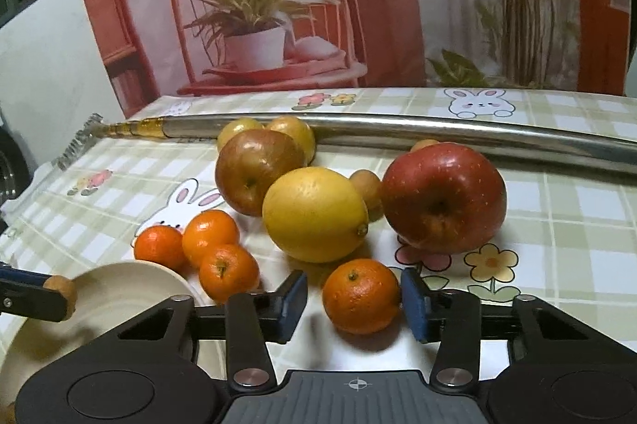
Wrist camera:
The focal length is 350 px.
What's the minimum gripper opening that fits around the red apple seen at (442,194) (centimeters)? Format: JSON
Answer: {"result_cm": 6.8}
I'm trying to figure out if the long steel pipe or the yellow fruit seen at (314,213) is closer to the camera. Which? Format: JSON
Answer: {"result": "yellow fruit"}
Distance of the yellow fruit seen at (314,213) relative to the long steel pipe seen at (488,134) (centimeters)? Format: JSON
Answer: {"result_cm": 15.3}
